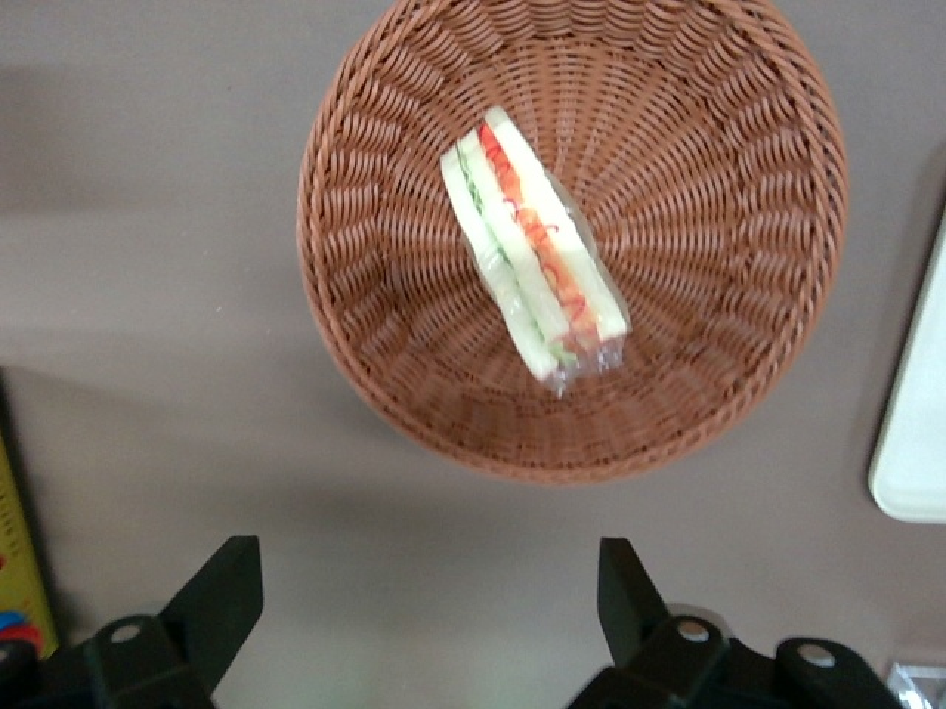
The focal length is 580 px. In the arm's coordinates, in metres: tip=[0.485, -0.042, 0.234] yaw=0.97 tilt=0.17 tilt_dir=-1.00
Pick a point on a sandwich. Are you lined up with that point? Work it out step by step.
Sandwich: at (531, 251)
Going straight down, the gripper lands at: (478, 337)
Gap right in the image ≈ 0.030 m
Gap up in the image ≈ 0.066 m
Image right, in the arm's axes = (cos(yaw), sin(yaw)) = (cos(0.97), sin(0.97)) = (0.565, 0.825)
Image up, in the arm's axes = (-sin(yaw), cos(yaw)) = (-0.825, 0.565)
Move = gap right × image right + gap up × image up = 0.030 × (0.565, 0.825) + 0.066 × (-0.825, 0.565) = (-0.038, 0.062) m
Target = tip + move = (0.485, -0.042) + (-0.038, 0.062) = (0.447, 0.020) m
Distance to move = √((-0.038)² + 0.062²) = 0.073 m
Lined up (within 0.02 m)? 0.073 ≥ 0.02, so no
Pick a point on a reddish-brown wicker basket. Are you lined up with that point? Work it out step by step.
Reddish-brown wicker basket: at (371, 347)
Going straight down, the gripper lands at: (478, 337)
Gap right in the image ≈ -0.063 m
Gap up in the image ≈ 0.000 m
Image right, in the arm's axes = (cos(yaw), sin(yaw)) = (cos(0.97), sin(0.97)) = (0.565, 0.825)
Image up, in the arm's axes = (-sin(yaw), cos(yaw)) = (-0.825, 0.565)
Move = gap right × image right + gap up × image up = -0.063 × (0.565, 0.825) + 0.000 × (-0.825, 0.565) = (-0.036, -0.052) m
Target = tip + move = (0.485, -0.042) + (-0.036, -0.052) = (0.449, -0.094) m
Distance to move = √((-0.036)² + (-0.052)²) = 0.063 m
Lined up (within 0.02 m)? 0.063 ≥ 0.02, so no
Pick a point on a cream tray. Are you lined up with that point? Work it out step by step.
Cream tray: at (920, 445)
Going straight down, the gripper lands at: (478, 337)
Gap right in the image ≈ 0.305 m
Gap up in the image ≈ -0.081 m
Image right, in the arm's axes = (cos(yaw), sin(yaw)) = (cos(0.97), sin(0.97)) = (0.565, 0.825)
Image up, in the arm's axes = (-sin(yaw), cos(yaw)) = (-0.825, 0.565)
Move = gap right × image right + gap up × image up = 0.305 × (0.565, 0.825) + (-0.081) × (-0.825, 0.565) = (0.239, 0.206) m
Target = tip + move = (0.485, -0.042) + (0.239, 0.206) = (0.724, 0.164) m
Distance to move = √(0.239² + 0.206²) = 0.316 m
Lined up (within 0.02 m)? 0.316 ≥ 0.02, so no
